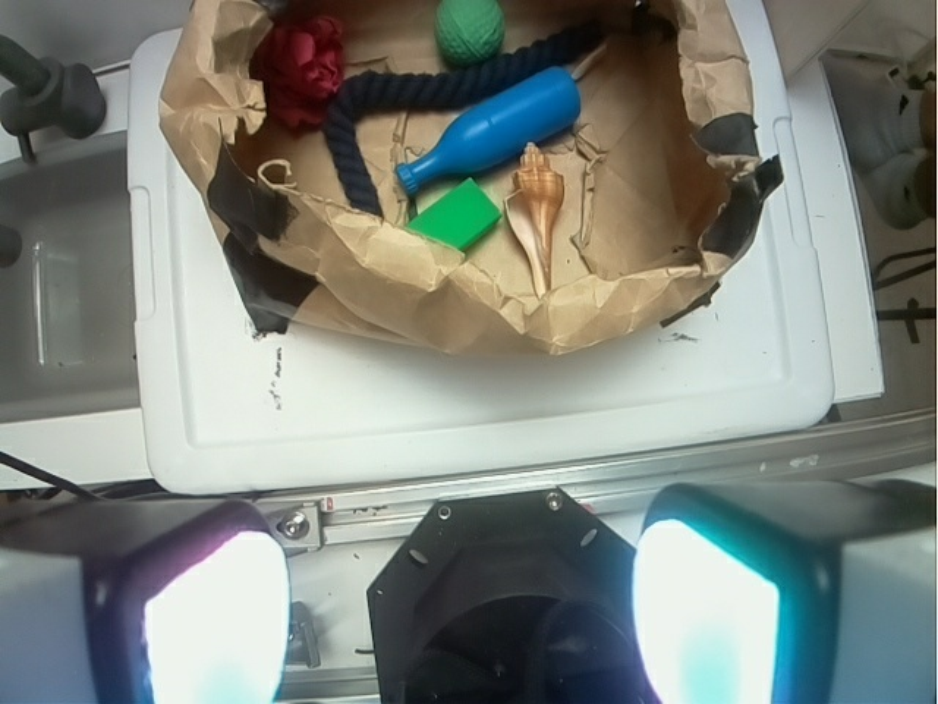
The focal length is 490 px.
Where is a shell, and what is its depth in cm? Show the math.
Location: (538, 184)
Endpoints: (511, 216), (554, 223)
Size in pixels = √((554 - 511)² + (223 - 216)²) = 44 px
Actual size ≈ 2.4 cm
Depth = focal length · actual size / size in pixels = 490 · 2.4 / 44 = 26.7 cm
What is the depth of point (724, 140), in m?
0.181
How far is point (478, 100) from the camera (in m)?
0.280
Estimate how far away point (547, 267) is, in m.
0.274
